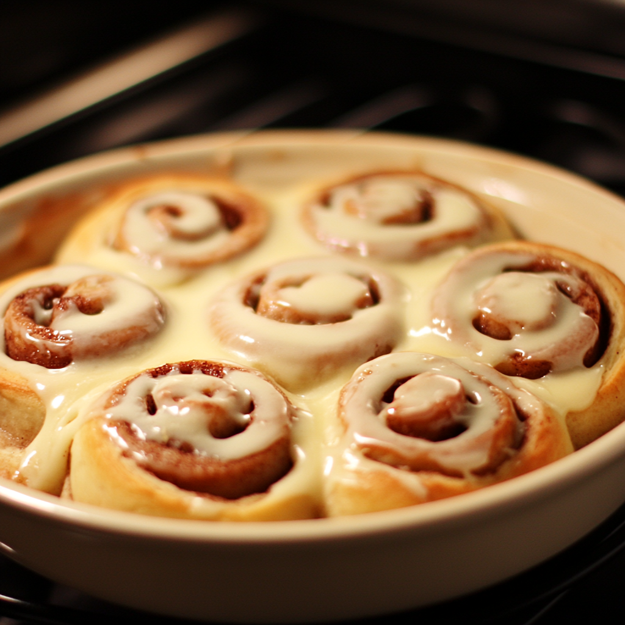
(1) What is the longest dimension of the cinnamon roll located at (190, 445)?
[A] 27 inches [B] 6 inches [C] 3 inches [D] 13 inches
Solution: C
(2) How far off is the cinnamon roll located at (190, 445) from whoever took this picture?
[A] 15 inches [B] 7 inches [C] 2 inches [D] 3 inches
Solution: A
